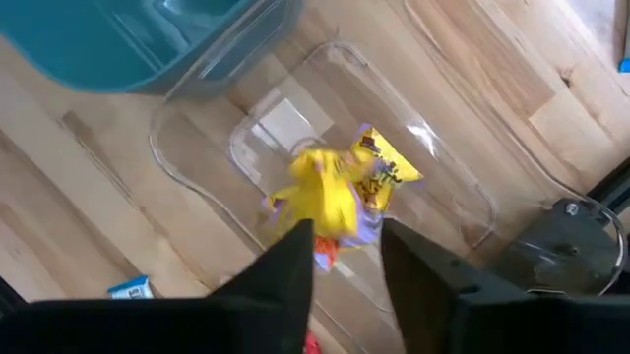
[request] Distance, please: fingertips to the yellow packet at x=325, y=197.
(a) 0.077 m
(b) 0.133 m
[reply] b
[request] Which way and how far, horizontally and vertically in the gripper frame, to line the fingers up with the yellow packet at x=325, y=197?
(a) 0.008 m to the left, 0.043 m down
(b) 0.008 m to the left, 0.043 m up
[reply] a
